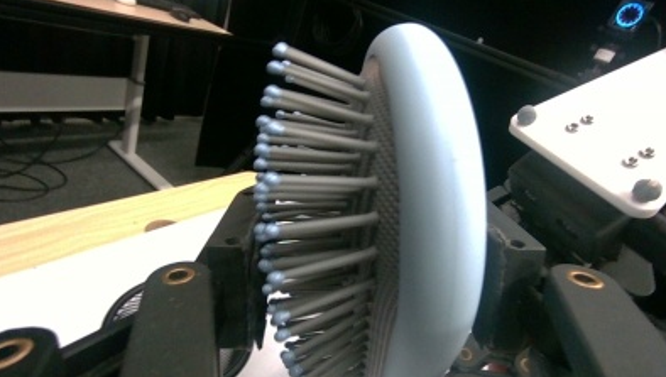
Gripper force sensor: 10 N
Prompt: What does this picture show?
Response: A light blue hairbrush with grey bristles is held upright between the black jaws of a gripper, with a table and a dark room behind it.

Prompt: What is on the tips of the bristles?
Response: Small rounded blue tips

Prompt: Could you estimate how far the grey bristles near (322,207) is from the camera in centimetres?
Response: 8 cm

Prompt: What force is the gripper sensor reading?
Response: 10 N

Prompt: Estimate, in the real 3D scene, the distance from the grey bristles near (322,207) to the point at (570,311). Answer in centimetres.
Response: 5 cm

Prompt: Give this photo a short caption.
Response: Hairbrush held in a robot gripper

